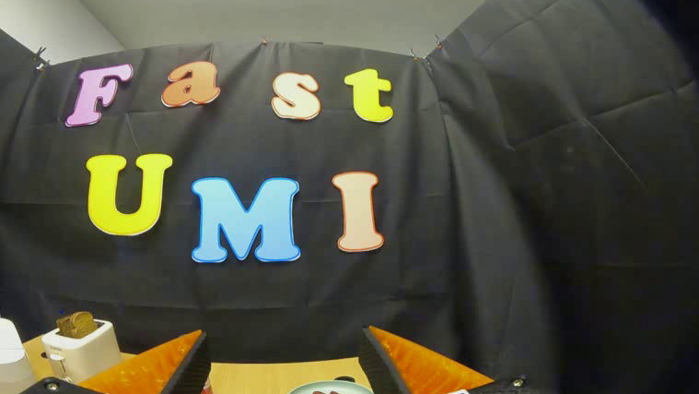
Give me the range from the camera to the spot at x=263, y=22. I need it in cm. 231.0 cm
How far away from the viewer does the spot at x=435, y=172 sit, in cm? 116.2 cm
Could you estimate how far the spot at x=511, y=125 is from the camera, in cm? 92.0 cm
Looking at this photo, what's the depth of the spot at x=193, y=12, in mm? 2007 mm
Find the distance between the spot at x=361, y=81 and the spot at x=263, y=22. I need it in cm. 191.3 cm
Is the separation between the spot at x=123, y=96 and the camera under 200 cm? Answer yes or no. yes
